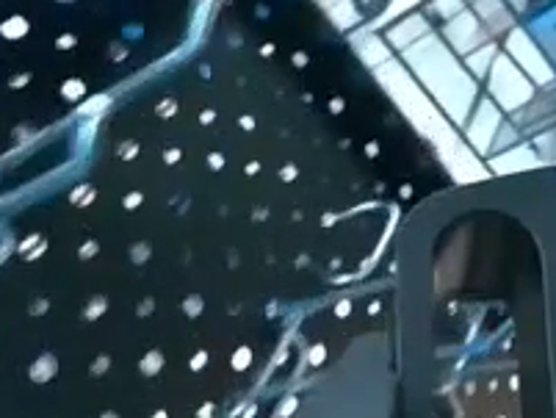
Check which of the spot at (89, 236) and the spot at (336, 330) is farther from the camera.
The spot at (336, 330).
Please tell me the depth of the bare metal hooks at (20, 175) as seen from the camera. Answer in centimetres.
26.9 centimetres.
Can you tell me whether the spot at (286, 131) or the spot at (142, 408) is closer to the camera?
The spot at (142, 408).
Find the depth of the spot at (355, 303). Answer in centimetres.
34.4 centimetres.
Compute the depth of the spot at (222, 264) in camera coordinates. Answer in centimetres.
31.4 centimetres.
